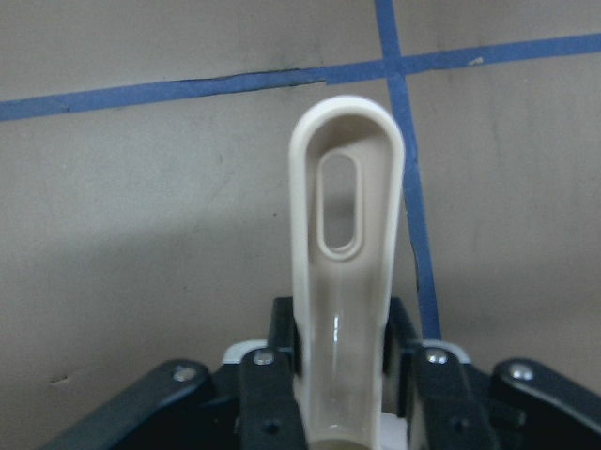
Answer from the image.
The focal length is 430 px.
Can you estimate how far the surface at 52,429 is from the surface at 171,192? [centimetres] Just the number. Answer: 13.7
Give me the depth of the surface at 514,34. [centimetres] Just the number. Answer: 23.9
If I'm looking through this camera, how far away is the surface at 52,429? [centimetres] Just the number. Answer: 22.3
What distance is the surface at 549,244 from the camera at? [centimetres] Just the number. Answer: 23.6
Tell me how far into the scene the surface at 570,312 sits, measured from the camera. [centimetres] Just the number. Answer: 23.6
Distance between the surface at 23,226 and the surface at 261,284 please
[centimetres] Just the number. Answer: 12.8
